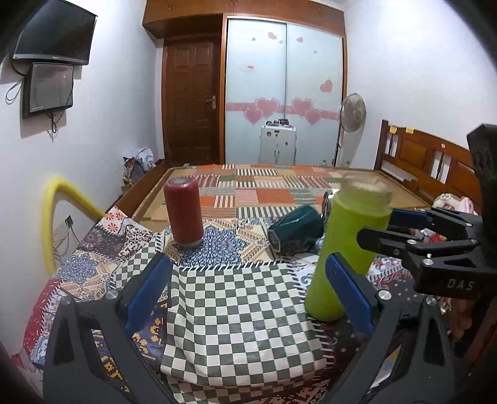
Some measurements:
<question>Counting pixel columns from the left edge, does the green cup at (347, 248) come before the middle column?</question>
<answer>no</answer>
<question>To bring the red cup at (183, 214) toward the dark teal cup at (294, 231), should the gripper drag it rightward in the image?</question>
<answer>yes</answer>
<question>Moving the green cup at (347, 248) and the dark teal cup at (294, 231) only sideways so that one eclipses the other as seen from the camera, which gets eclipsed, the green cup at (347, 248) or the dark teal cup at (294, 231)?</question>
<answer>the dark teal cup</answer>
<question>Turn this picture through a full turn: is the green cup at (347, 248) then on the left or right of it?</question>
<answer>right</answer>
<question>Hauling the dark teal cup at (294, 231) over to the red cup at (183, 214), which side of the dark teal cup at (294, 231) is the trailing side, left or right?</question>
<answer>right</answer>
<question>Pulled directly away from the camera, would the green cup at (347, 248) lead the way ahead of the red cup at (183, 214)?</question>
<answer>no</answer>
